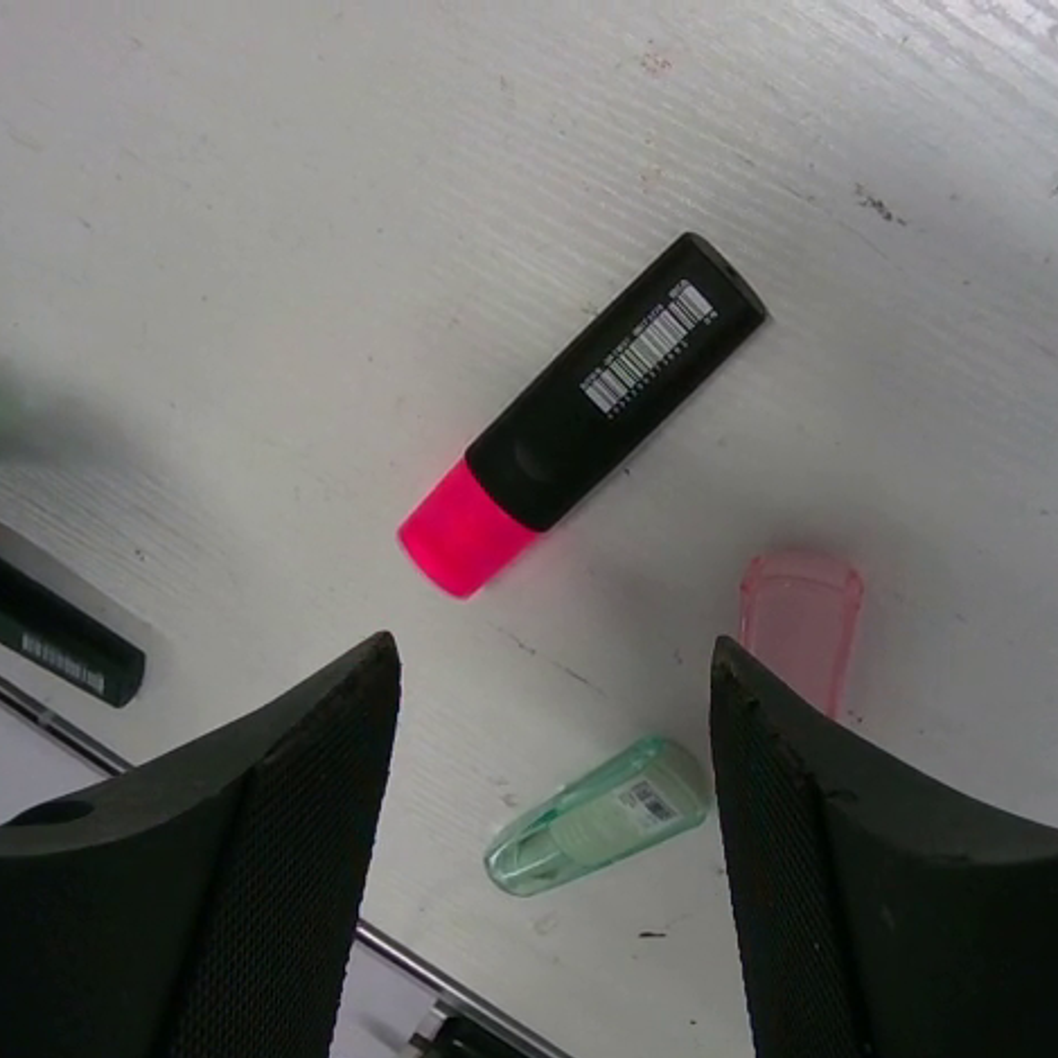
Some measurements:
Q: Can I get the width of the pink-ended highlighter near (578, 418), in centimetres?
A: It measures about 2.7 centimetres.
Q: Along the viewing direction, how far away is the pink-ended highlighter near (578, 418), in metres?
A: Its depth is about 0.193 metres.
